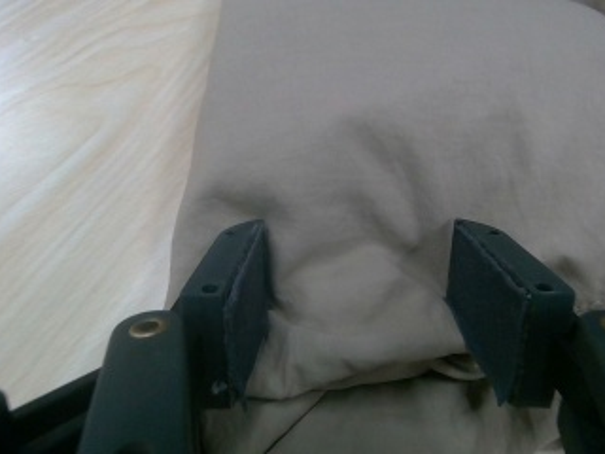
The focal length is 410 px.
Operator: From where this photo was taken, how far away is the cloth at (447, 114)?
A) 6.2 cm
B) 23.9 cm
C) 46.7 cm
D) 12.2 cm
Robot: D
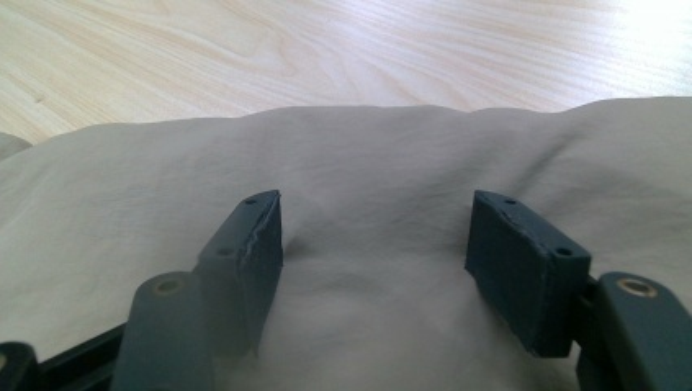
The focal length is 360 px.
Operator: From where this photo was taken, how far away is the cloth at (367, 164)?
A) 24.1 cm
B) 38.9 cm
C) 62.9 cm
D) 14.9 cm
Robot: D
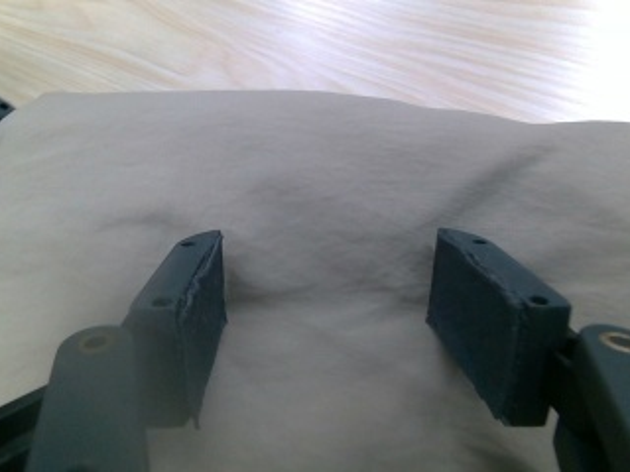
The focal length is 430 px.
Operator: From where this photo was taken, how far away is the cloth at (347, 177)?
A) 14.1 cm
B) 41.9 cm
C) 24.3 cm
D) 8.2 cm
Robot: A
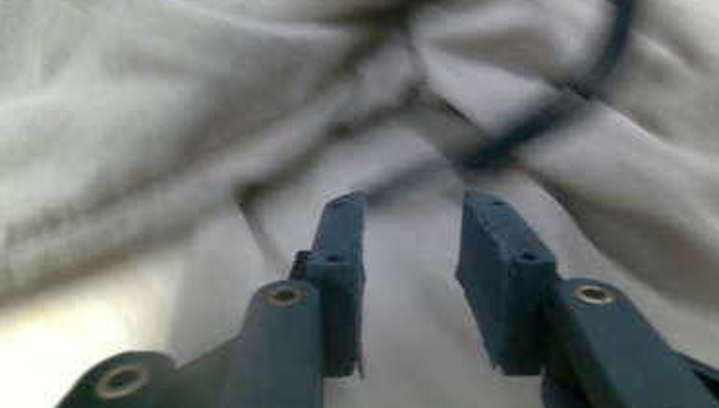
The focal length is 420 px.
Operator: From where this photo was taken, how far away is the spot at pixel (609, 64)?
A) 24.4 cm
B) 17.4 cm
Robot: B
